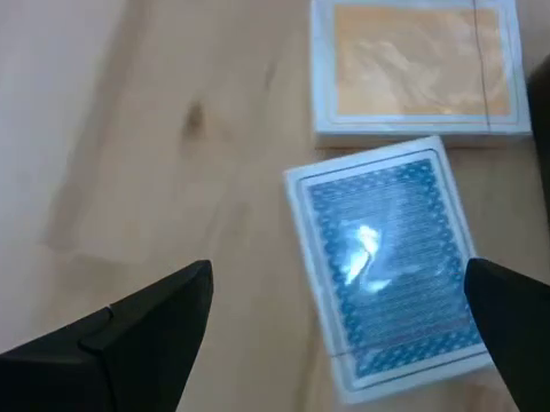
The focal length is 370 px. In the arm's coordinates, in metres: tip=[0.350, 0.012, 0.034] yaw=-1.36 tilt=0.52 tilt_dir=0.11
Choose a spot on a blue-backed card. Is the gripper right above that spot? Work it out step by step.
Blue-backed card: pixel (391, 269)
Where the gripper would land: (332, 273)
Offset right in the picture ≈ 0.023 m
Offset up in the picture ≈ 0.001 m
Picture right, in the arm's axes = (cos(yaw), sin(yaw)) = (cos(-1.36), sin(-1.36)) = (0.209, -0.978)
Picture up, in the arm's axes = (-sin(yaw), cos(yaw)) = (0.978, 0.209)
Move = offset right × picture right + offset up × picture up = 0.023 × (0.209, -0.978) + 0.001 × (0.978, 0.209) = (0.006, -0.022) m
Target = tip + move = (0.350, 0.012) + (0.006, -0.022) = (0.356, -0.010) m
Distance to move = √(0.006² + (-0.022)²) = 0.023 m
Lined up (within 0.02 m)? 0.023 ≥ 0.02, so no
